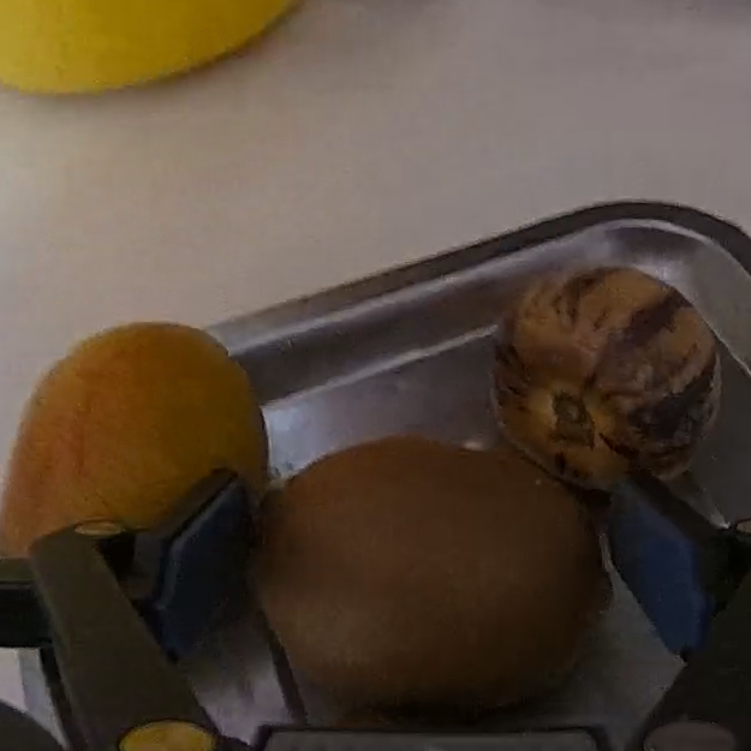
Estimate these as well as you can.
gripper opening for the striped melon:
5 cm
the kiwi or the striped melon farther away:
The striped melon
